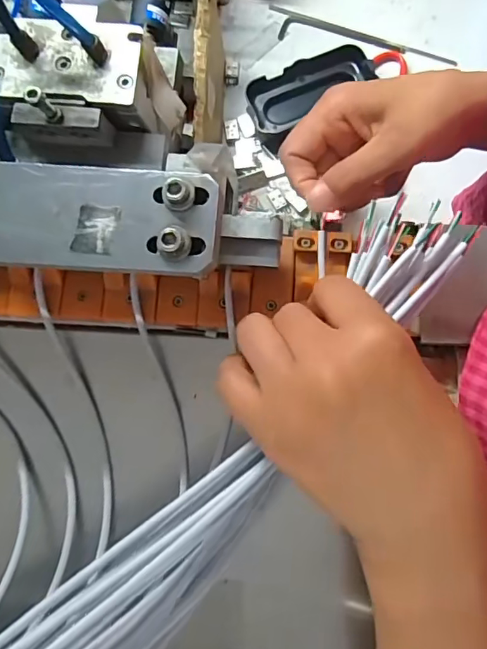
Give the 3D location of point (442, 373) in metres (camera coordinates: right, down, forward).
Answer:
(0.108, 0.022, 0.262)

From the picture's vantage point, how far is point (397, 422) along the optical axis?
6.70 inches

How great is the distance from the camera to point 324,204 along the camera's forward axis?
243mm

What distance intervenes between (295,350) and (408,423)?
48 millimetres

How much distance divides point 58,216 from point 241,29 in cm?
31.2

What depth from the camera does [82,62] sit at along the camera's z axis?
0.718 ft

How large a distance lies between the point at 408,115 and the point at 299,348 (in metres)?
0.132

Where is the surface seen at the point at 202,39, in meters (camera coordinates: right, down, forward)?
(-0.028, -0.199, 0.306)

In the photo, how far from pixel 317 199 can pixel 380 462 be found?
0.131 metres

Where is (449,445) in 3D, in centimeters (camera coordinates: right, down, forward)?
(7.2, 3.8, 17.3)

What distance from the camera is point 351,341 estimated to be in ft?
0.586

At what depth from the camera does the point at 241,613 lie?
0.273m

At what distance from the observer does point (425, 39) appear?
1.256 ft

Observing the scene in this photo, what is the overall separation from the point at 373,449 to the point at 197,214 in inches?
4.22

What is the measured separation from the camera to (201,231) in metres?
0.192

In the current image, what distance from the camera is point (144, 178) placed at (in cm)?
19.4

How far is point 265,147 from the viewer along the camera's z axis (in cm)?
39.4
